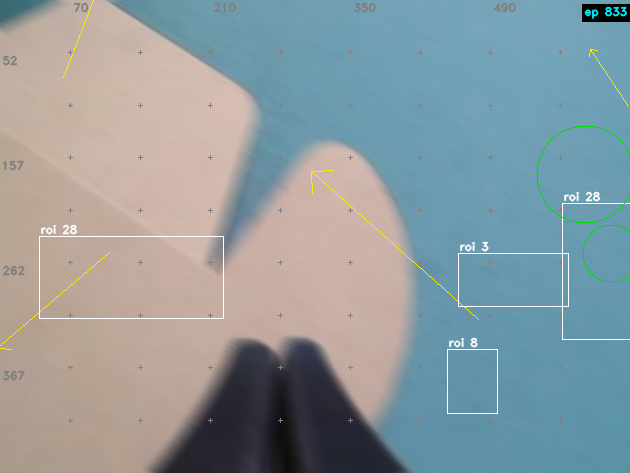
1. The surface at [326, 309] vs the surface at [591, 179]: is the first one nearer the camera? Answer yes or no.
yes
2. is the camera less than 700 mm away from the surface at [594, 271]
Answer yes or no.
yes
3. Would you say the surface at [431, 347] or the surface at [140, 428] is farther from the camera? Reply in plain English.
Seen from the camera, of the surface at [431, 347] and the surface at [140, 428] the further one is the surface at [431, 347].
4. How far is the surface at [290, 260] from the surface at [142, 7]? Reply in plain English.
Going straight from the surface at [290, 260] to the surface at [142, 7] covers 185 mm.
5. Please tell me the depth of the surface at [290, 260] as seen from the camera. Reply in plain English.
The surface at [290, 260] is at a depth of 412 mm.
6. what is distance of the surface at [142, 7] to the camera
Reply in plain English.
The distance between the lens and the surface at [142, 7] is 465 mm.
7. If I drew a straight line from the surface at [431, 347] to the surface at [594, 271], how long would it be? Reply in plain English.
Going straight from the surface at [431, 347] to the surface at [594, 271] covers 113 mm.
